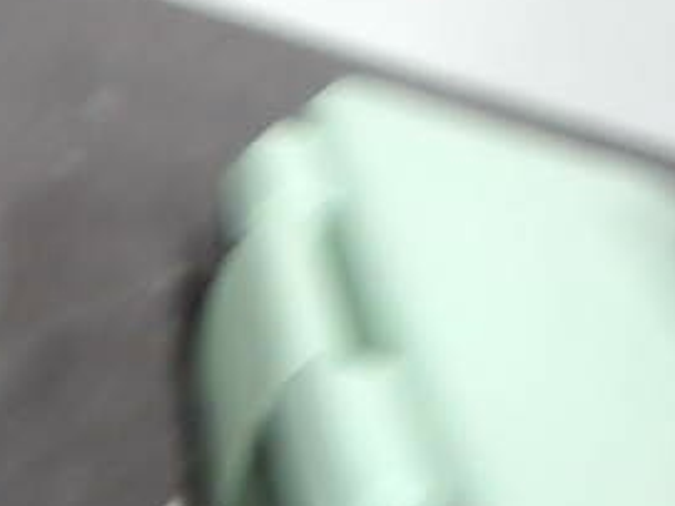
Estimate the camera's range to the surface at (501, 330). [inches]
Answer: Estimated at 12.0 in.
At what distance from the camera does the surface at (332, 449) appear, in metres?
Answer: 0.260 m.
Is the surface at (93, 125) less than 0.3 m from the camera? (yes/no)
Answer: No.
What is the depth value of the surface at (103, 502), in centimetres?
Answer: Estimated at 31.5 cm.
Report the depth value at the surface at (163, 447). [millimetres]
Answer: About 346 mm.
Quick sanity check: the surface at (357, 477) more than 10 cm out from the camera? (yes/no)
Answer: Yes.
